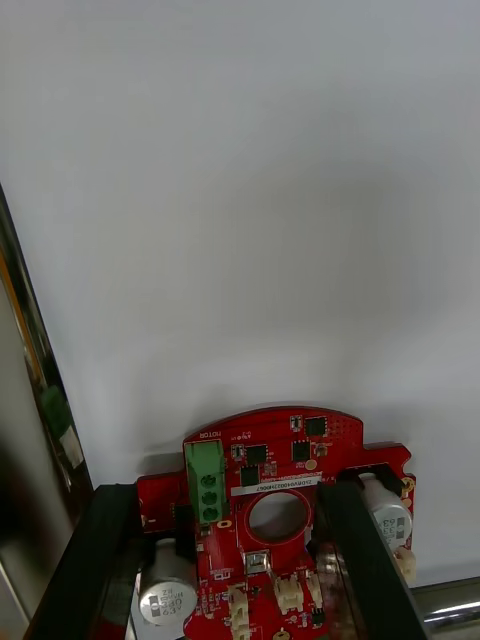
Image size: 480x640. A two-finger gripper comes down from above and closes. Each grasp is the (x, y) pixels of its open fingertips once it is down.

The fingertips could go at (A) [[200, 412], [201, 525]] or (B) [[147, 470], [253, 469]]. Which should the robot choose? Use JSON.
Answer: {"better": "B", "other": "blocked"}

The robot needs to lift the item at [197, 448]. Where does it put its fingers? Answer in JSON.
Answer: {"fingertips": [[146, 468], [256, 461]]}

